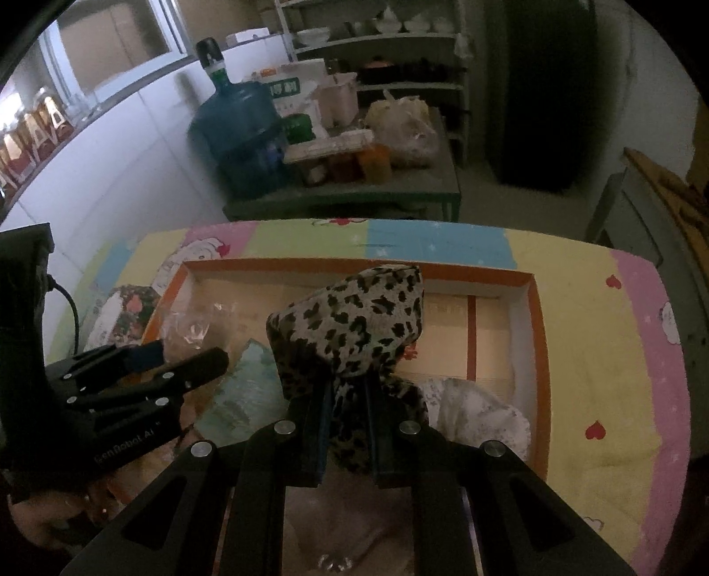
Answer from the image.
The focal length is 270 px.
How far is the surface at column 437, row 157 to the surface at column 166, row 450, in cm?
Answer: 95.8 centimeters
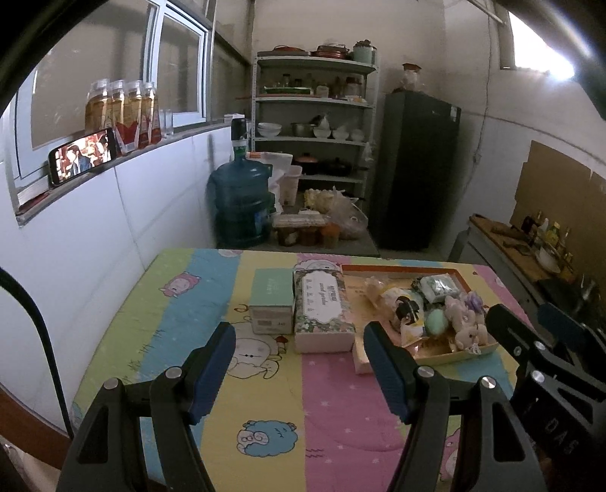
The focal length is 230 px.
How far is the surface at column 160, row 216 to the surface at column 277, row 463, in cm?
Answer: 63.4 centimeters
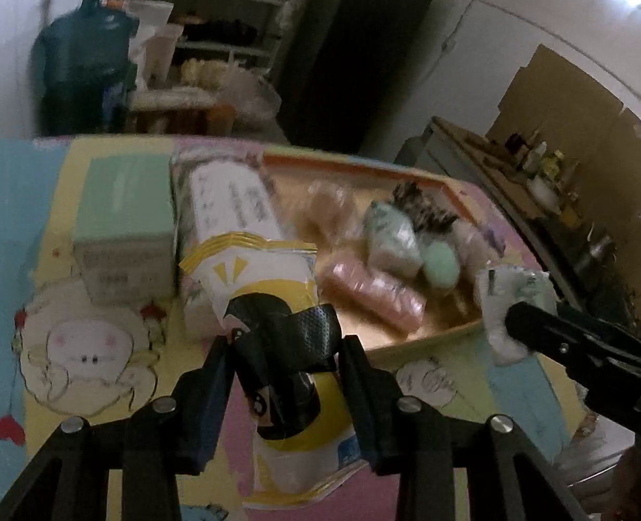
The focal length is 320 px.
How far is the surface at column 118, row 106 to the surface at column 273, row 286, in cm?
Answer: 90.4 centimeters
